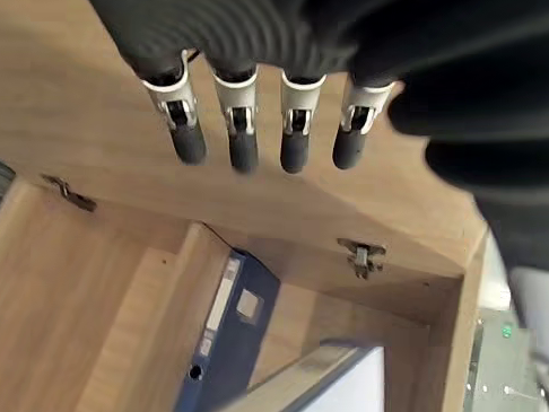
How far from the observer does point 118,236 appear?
62.5 cm

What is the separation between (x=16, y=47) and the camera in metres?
0.159

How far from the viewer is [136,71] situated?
7.9 cm

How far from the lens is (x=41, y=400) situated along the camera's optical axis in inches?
20.76

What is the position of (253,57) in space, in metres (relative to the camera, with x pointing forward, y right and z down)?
(0.064, -0.004, -0.026)

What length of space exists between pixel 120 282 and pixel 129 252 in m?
0.061

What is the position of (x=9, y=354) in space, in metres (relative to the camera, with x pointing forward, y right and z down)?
(0.478, -0.386, 0.217)

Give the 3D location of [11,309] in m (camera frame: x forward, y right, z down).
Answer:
(0.477, -0.377, 0.149)

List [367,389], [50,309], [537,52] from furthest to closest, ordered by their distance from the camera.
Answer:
[50,309] > [367,389] > [537,52]

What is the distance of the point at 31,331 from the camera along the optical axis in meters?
0.504

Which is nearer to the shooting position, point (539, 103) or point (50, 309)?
point (539, 103)

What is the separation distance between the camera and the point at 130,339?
0.629 meters

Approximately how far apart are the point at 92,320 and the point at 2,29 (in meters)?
0.571

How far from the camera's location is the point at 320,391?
0.093 meters

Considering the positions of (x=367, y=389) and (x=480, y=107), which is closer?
(x=480, y=107)

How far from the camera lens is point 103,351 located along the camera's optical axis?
2.056 ft

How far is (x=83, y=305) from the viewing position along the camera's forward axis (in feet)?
1.907

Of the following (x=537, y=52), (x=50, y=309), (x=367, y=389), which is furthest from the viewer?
(x=50, y=309)

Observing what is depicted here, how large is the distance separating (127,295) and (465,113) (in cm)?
70.5

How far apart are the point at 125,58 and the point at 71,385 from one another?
69.2 centimetres

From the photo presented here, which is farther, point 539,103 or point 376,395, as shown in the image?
point 376,395

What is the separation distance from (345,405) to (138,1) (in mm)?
112

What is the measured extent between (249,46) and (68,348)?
665 mm
